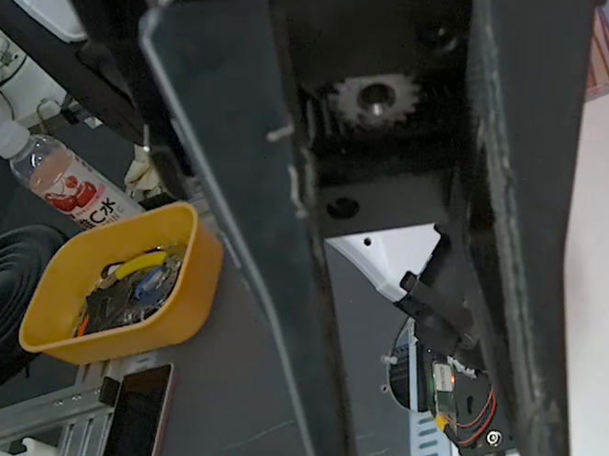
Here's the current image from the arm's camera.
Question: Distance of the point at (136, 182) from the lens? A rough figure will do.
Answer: 102 centimetres

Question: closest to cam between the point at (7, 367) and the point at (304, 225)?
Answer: the point at (304, 225)

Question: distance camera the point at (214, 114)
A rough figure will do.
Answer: 11 centimetres

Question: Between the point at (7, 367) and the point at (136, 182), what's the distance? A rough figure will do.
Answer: 47 centimetres

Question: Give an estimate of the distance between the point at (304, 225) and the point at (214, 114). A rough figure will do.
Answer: 2 centimetres

